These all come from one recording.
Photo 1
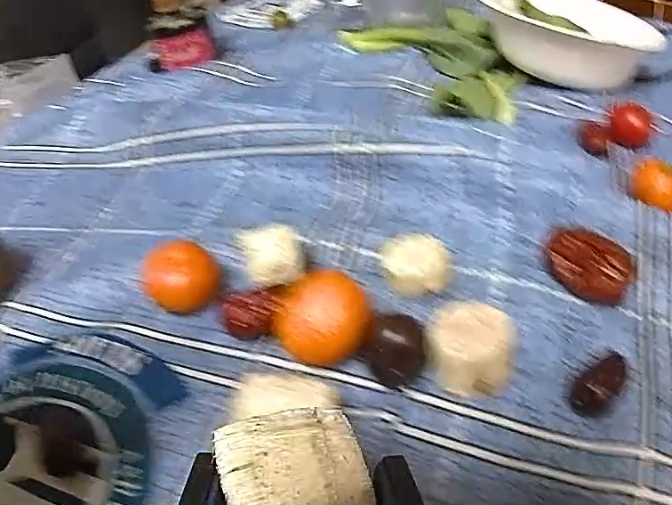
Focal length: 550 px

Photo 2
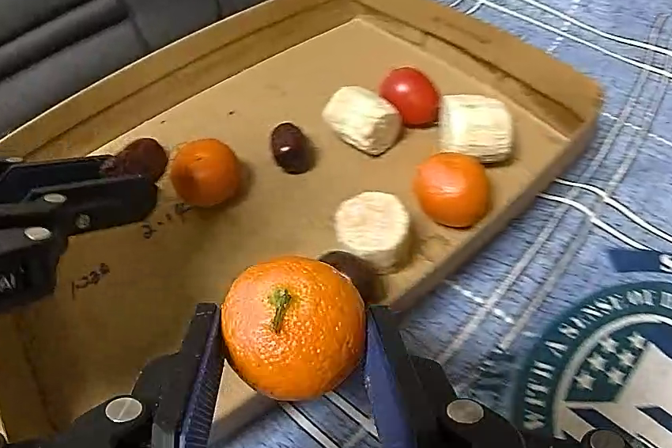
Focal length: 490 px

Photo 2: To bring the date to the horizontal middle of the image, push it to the right.
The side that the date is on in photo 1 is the right.
